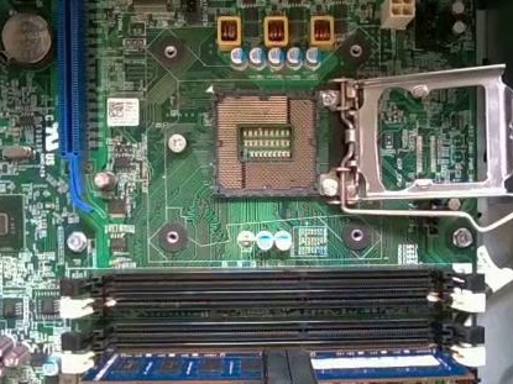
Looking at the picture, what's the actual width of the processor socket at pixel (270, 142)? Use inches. 1.6 inches wide.
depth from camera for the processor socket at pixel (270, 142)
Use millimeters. The processor socket at pixel (270, 142) sits about 199 millimeters away.
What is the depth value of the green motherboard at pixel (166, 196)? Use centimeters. 20.0 centimeters.
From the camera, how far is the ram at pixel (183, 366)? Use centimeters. Roughly 18.2 centimeters from the viewpoint.
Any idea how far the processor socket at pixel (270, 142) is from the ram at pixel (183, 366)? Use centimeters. Looks like 9.3 centimeters.
